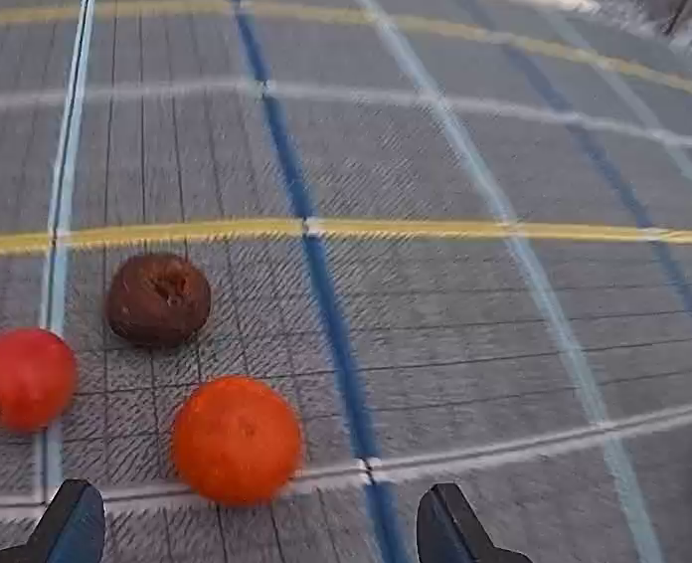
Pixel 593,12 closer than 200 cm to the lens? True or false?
true

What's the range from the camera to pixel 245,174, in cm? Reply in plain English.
Approximately 27.5 cm.

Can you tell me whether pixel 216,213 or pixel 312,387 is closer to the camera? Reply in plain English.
It looks like pixel 312,387 is nearer.

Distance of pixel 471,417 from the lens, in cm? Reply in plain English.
About 21.9 cm.

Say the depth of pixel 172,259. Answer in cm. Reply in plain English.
Depth: 20.8 cm.

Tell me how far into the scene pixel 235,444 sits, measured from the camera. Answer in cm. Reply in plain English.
Approximately 16.1 cm.

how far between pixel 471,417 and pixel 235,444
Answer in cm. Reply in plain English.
Roughly 9.7 cm.

